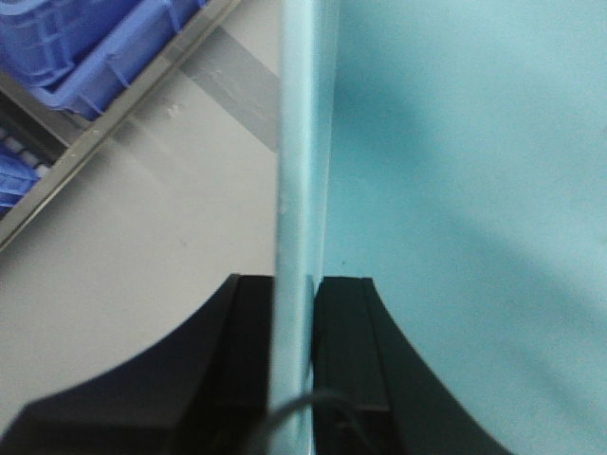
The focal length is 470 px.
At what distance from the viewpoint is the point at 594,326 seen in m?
0.18

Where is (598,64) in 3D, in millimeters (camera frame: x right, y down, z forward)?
(115, -54, 177)

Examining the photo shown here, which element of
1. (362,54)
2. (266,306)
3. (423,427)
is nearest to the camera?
(423,427)

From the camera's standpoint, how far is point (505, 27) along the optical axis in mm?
180

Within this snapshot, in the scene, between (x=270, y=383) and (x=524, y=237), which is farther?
(x=524, y=237)

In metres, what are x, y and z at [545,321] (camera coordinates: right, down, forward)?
(0.096, 0.044, 0.179)

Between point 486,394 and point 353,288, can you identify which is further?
point 486,394

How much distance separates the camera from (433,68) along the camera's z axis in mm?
178

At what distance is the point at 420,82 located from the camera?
0.583 feet

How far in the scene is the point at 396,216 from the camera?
0.597 ft

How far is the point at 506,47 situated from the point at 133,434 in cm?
18.2

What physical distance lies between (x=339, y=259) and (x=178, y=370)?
11.8 centimetres

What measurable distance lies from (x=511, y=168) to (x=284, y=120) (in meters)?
0.13

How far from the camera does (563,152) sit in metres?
0.18

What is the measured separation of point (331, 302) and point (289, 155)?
0.03 meters

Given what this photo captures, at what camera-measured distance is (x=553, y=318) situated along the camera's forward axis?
0.18 meters

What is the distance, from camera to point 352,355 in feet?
0.27

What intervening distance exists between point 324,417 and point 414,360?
19mm

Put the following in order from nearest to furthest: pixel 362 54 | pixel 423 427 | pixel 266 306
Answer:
pixel 423 427 < pixel 266 306 < pixel 362 54

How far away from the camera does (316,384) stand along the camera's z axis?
79 millimetres

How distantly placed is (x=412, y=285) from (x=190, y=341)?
0.392 ft

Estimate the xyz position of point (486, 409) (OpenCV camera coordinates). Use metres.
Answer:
(0.075, 0.078, 0.181)

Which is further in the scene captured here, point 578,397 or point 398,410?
point 578,397
